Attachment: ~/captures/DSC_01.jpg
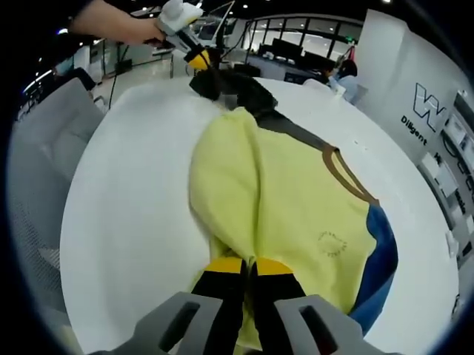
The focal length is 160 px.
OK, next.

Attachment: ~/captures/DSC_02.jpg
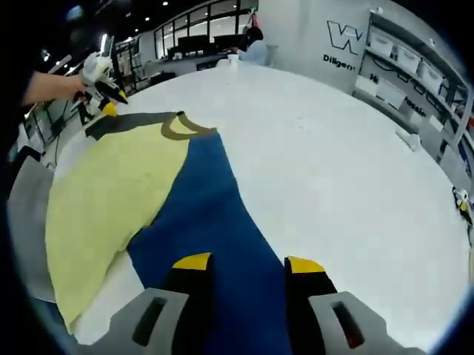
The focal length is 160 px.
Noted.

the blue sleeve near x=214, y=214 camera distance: 15.9 cm.
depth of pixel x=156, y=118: 29.8 cm.
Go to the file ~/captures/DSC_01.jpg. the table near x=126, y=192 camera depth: 13.9 cm.
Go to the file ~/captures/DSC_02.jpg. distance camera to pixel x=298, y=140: 25.7 cm.
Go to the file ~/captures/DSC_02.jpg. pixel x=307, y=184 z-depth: 19.4 cm.
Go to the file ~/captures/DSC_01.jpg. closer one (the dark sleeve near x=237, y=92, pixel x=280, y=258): Pixel x=280, y=258.
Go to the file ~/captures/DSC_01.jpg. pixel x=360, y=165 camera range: 25.6 cm.
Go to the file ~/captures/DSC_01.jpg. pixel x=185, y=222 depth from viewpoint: 13.4 cm.
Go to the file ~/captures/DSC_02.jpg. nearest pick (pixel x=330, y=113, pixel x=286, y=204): Pixel x=286, y=204.
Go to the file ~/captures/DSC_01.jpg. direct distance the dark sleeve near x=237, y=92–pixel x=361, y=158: 30.4 cm.
